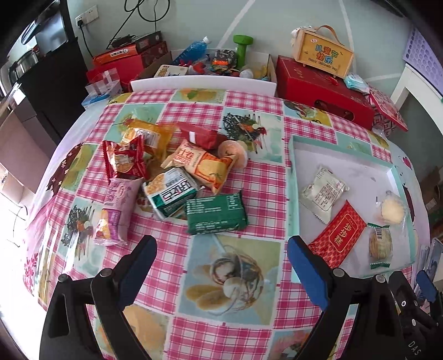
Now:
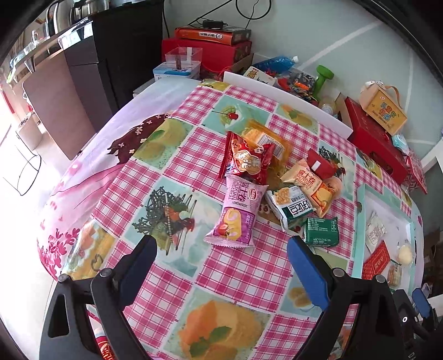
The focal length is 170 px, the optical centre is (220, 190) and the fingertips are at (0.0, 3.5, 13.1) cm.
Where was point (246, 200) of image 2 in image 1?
[114, 199]
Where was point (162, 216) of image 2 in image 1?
[76, 229]
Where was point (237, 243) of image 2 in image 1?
[113, 241]
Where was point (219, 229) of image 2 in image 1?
[98, 230]
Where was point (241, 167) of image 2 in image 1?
[114, 169]
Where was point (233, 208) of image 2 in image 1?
[104, 209]
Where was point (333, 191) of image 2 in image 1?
[228, 159]
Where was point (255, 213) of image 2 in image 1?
[124, 209]
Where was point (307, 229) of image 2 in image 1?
[188, 214]
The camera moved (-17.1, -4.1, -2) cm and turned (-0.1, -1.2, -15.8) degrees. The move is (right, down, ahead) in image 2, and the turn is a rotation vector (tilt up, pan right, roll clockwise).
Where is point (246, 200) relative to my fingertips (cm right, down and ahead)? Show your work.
Match in image 1: (114, 199)
Lens distortion: too large to triangulate
Depth ≈ 22.1 cm
Right of the camera = (x - centre x) × depth / focal length = (246 - 220) × 22.1 / 170 = 3.4 cm
Down from the camera = (y - centre y) × depth / focal length = (200 - 190) × 22.1 / 170 = 1.3 cm
From the fingertips = (right, down, depth) - fingertips = (3.4, 1.3, 22.1) - (0.0, 3.5, 13.1) = (3.4, -2.2, 9.0) cm
If I closed now, would that point be between the fingertips? no
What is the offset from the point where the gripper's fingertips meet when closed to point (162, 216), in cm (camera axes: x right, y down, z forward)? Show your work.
Match in image 1: (76, 229)
Lens distortion: too large to triangulate
Depth ≈ 23.5 cm
Right of the camera ≈ -8.4 cm
Down from the camera ≈ 3.7 cm
From the fingertips = (right, down, depth) - fingertips = (-8.4, 3.7, 23.5) - (0.0, 3.5, 13.1) = (-8.4, 0.2, 10.4) cm
If I closed now, would that point be between the fingertips? no
